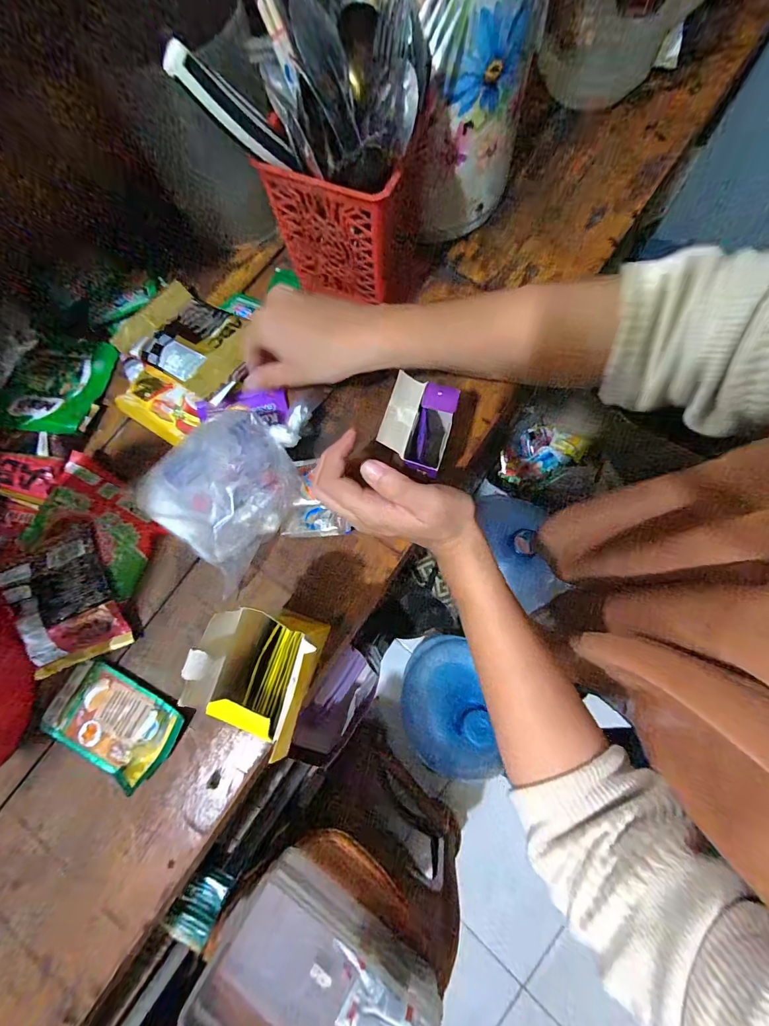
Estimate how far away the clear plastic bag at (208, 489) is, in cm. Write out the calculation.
Edges: (266, 423), (171, 535)
Physical size ≈ 11.8 cm
Apparent size = sqrt((266 - 171)^2 + (535 - 423)^2) = 147 px
Focal length ≈ 390 px
Depth = focal length * physical size / apparent size = 390 * 11.8 / 147 = 31.3 cm
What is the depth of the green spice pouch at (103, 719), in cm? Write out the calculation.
Edges: (63, 685), (164, 761)
Physical size ≈ 9.7 cm
Apparent size = sqrt((164 - 63)^2 + (761 - 685)^2) = 126 px
Depth = focal length * physical size / apparent size = 390 * 9.7 / 126 = 30.0 cm
